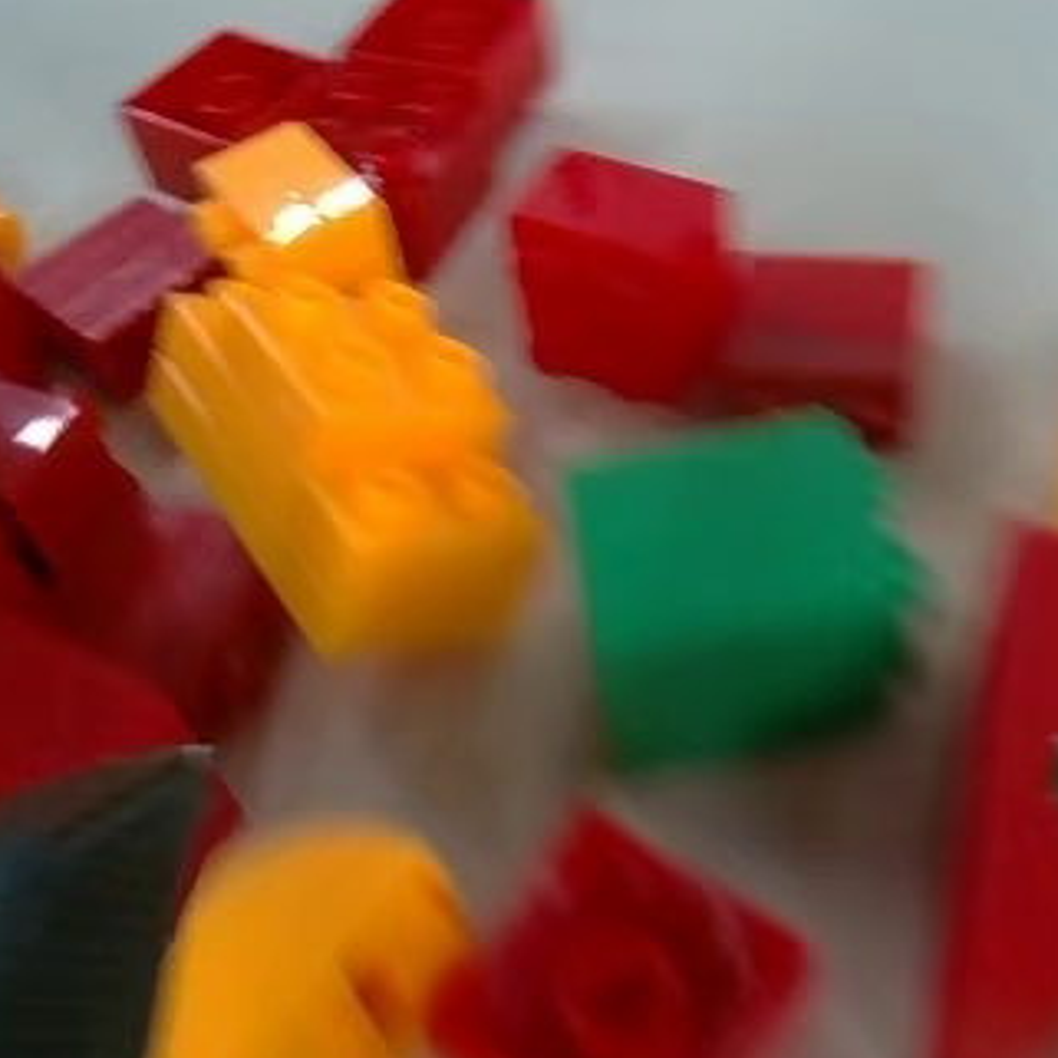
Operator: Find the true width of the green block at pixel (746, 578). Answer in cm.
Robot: 4 centimetres
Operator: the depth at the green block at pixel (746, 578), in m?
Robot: 0.15 metres
